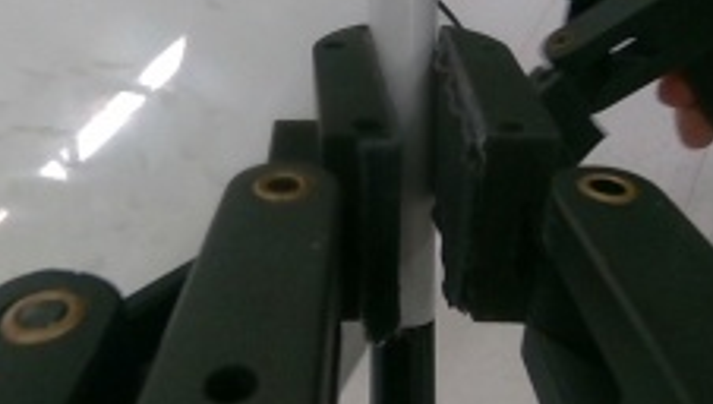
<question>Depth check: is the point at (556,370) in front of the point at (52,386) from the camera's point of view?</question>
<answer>Nope.</answer>
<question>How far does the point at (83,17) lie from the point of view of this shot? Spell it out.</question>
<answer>Twenty-one centimetres.</answer>
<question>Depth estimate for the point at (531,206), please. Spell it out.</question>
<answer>Eight centimetres.</answer>
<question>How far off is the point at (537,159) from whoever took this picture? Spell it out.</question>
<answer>Eight centimetres.</answer>
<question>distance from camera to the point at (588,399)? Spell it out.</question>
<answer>Seven centimetres.</answer>
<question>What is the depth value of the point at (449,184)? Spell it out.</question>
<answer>Nine centimetres.</answer>
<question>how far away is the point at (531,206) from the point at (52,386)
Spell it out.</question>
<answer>Five centimetres.</answer>
